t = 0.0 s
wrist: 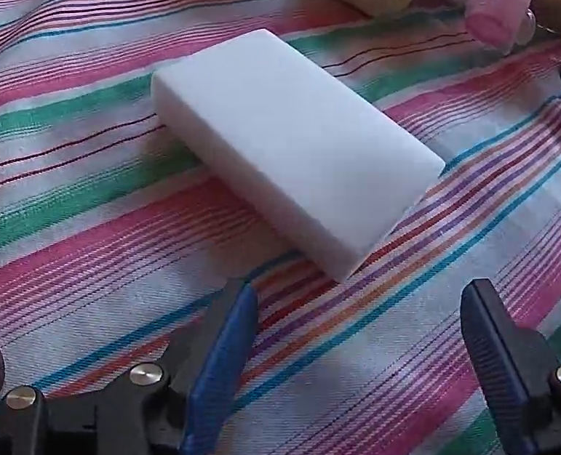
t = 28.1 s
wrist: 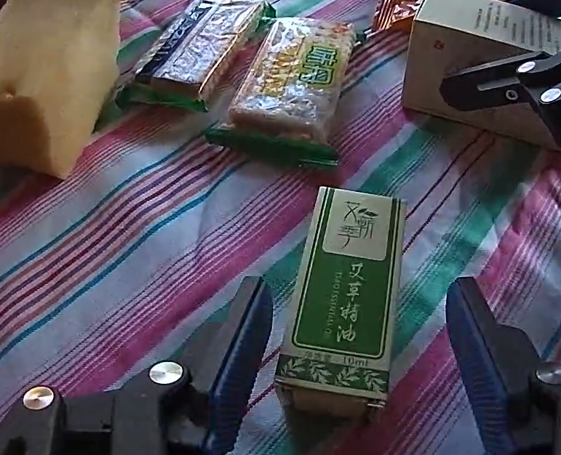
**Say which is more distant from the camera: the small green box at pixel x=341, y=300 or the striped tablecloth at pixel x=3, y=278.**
striped tablecloth

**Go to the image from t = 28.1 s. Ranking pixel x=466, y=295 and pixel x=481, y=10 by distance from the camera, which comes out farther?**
pixel x=481, y=10

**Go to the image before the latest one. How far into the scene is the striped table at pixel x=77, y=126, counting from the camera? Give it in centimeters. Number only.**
16.1

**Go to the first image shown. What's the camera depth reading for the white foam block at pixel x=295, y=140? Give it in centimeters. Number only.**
14.8

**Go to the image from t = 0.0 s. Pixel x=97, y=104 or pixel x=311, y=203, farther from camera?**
pixel x=97, y=104

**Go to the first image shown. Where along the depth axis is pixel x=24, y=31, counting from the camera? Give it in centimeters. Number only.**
18.1

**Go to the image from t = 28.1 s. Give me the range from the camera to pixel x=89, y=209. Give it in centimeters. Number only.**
19.1

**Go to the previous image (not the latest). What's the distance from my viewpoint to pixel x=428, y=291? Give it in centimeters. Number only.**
14.5

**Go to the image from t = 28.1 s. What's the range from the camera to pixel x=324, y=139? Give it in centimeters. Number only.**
19.3

